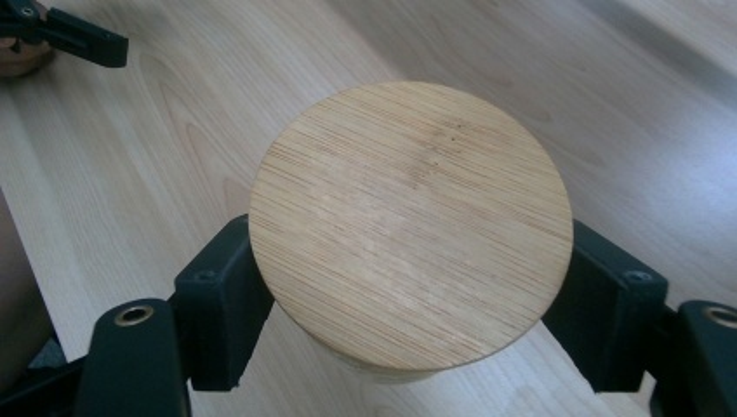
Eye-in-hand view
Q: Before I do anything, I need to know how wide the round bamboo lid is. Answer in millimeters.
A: 65
